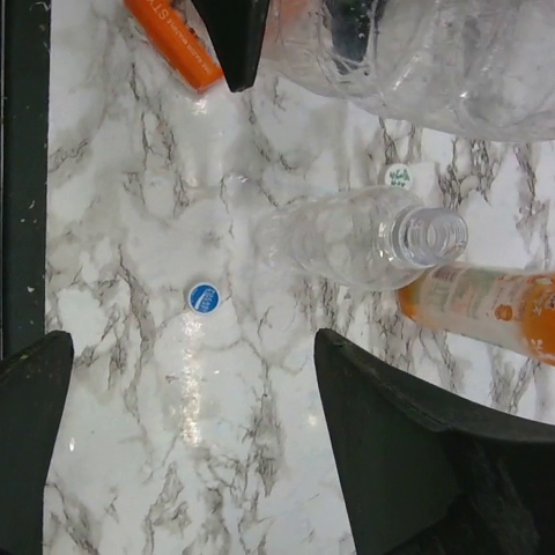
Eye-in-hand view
<question>Which way should the gripper drift, right or left, to steer clear of the orange-liquid bottle at (516,311)? Format: JSON</question>
<answer>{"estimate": "left"}</answer>
<question>Suppose a hand passes sideways just in front of the lens, blocking the blue bottle cap at (202,300) later than the orange-liquid bottle at (516,311). From which side, left or right, did it enter? Format: JSON</question>
<answer>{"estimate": "right"}</answer>
<question>With y measured upward from the image's bottom edge, is the y of the orange-liquid bottle at (516,311) less than the y of the orange packet at (164,26)? Format: JSON</question>
<answer>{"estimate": "yes"}</answer>
